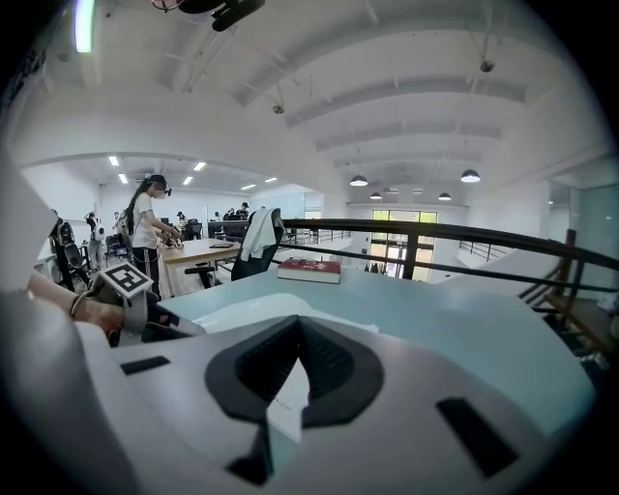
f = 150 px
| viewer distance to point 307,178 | 14.1 ft. |
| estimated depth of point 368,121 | 9.7 ft. |
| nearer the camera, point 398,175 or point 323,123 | Point 323,123. |
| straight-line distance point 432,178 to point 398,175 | 4.3 ft. |
